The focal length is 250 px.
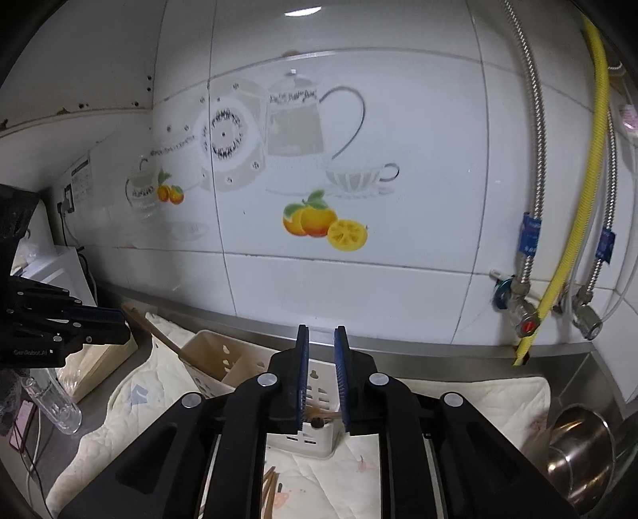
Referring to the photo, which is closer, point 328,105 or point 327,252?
point 328,105

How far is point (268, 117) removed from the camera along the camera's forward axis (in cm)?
23.6

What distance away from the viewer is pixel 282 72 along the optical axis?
20.7 centimetres

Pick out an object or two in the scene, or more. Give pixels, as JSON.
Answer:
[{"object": "steel pot", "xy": [578, 451]}, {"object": "clear bottle", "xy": [52, 403]}]

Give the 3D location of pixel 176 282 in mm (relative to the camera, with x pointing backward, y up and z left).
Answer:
(-392, -19, 258)

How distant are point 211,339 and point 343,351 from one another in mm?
258

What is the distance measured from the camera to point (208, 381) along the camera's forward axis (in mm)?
231

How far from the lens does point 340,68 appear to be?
0.632ft

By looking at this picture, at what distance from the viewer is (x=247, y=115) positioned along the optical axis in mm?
240

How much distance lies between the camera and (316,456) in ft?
0.845

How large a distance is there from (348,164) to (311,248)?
0.358ft

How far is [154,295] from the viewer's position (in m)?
0.435

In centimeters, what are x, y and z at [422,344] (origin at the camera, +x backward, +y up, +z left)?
(-30.4, -9.9, -14.1)

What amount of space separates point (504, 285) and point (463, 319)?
0.072 metres

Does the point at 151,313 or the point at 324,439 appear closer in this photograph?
the point at 324,439

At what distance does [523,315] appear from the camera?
18.4 cm

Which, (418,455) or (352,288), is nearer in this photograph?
(418,455)

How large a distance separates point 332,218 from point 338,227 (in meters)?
0.013
